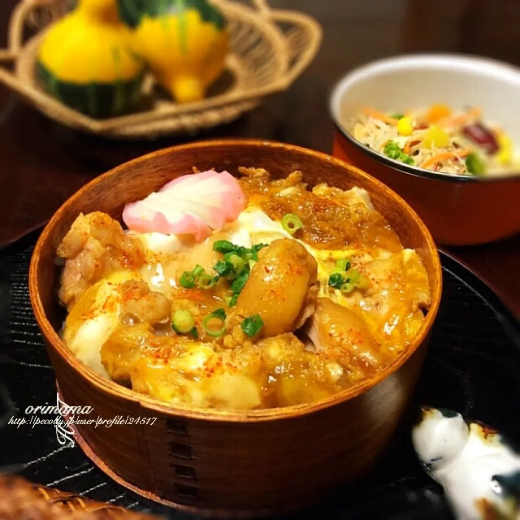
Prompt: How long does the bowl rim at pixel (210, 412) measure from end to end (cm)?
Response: It's about 13.4cm long.

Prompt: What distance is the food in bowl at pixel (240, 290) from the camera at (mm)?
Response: About 337mm from the camera.

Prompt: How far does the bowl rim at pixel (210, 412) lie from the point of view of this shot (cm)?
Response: Roughly 28.9cm.

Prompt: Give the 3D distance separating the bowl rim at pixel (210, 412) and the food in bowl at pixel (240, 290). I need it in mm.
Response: 61mm or so.

